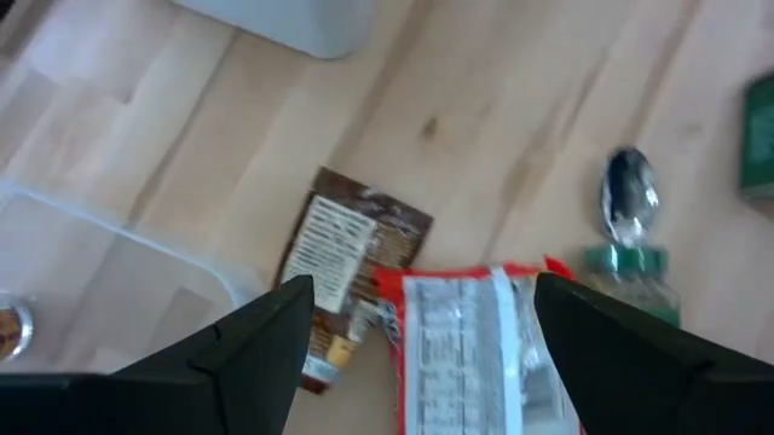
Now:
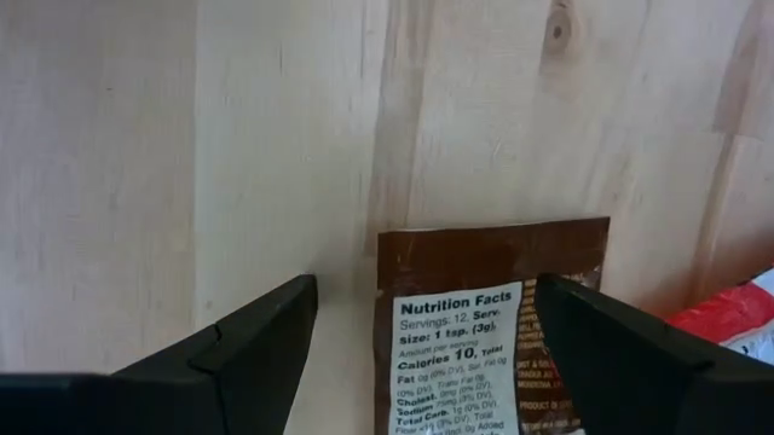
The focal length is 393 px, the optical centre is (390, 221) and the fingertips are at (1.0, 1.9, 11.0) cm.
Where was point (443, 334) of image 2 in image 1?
[330, 223]
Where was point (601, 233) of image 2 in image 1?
[429, 224]
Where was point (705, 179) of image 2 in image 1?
[490, 222]
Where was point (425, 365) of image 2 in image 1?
[318, 235]
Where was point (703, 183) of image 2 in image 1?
[488, 223]
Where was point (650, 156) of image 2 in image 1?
[462, 198]
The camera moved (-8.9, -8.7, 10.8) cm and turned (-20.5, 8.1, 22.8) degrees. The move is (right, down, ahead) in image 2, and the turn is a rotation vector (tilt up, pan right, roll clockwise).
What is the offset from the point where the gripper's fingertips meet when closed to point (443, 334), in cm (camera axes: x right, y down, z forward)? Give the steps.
Match in image 1: (330, 223)
Lens distortion: small
Without the rotation = (330, 223) rotated by (20.5, -8.1, -22.8) degrees = (244, 116)
Parallax in y = 116 - 334 = -218 px
Pixels from centre = 116 - 221 = -105 px
Depth = (focal length × move down - pixels from centre × move ahead) / parallax = (393 × (-8.7) - (-105) × 10.8) / (-218) = (-3419.1 - (-1134)) / (-218) = -2285.1 / (-218) = 10.5 cm
Right of the camera = (x - centre x) × depth / focal length = (443 - 390) × 10.5 / 393 = 1.4 cm
Down from the camera = (y - centre y) × depth / focal length = (334 - 221) × 10.5 / 393 = 3.0 cm
From the fingertips = (right, down, depth) - fingertips = (1.4, 3.0, 10.5) - (1.0, 1.9, 11.0) = (0.4, 1.1, -0.5) cm
If I closed now, would that point be between the fingertips? yes
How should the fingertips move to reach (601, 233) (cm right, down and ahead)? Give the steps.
Match in image 1: (429, 224)
Lens distortion: small
Without the rotation = (429, 224) rotated by (20.5, -8.1, -22.8) degrees = (344, 76)
Parallax in x = 344 - 601 = -257 px
Pixels from centre = 344 - 390 = -46 px
Depth = (focal length × move right - pixels from centre × move ahead) / parallax = (393 × (-8.9) - (-46) × 10.8) / (-257) = (-3497.7 - (-496.8)) / (-257) = -3000.9 / (-257) = 11.7 cm
Right of the camera = (x - centre x) × depth / focal length = (601 - 390) × 11.7 / 393 = 6.3 cm
Down from the camera = (y - centre y) × depth / focal length = (233 - 221) × 11.7 / 393 = 0.4 cm
From the fingertips = (right, down, depth) - fingertips = (6.3, 0.4, 11.7) - (1.0, 1.9, 11.0) = (5.3, -1.5, 0.7) cm
If I closed now, would that point be between the fingertips? no
